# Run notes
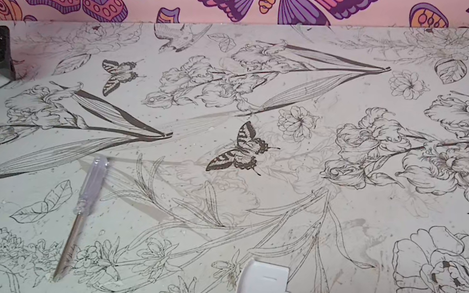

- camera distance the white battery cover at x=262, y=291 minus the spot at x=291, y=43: -27.1 cm
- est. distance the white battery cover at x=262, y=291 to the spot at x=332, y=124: 22.6 cm
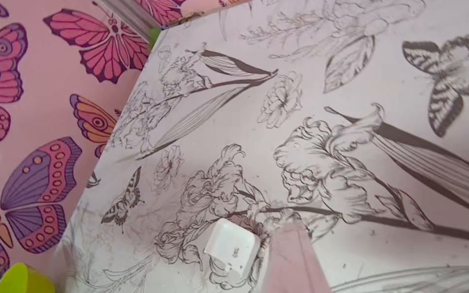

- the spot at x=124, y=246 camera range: 42.9 cm
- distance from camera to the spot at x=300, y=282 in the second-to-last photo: 29.9 cm
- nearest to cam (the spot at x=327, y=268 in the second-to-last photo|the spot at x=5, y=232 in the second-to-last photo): The spot at x=327, y=268 in the second-to-last photo
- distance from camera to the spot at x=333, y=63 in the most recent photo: 32.7 cm
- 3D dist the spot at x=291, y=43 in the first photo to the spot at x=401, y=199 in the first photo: 32.8 cm
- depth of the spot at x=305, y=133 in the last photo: 31.2 cm
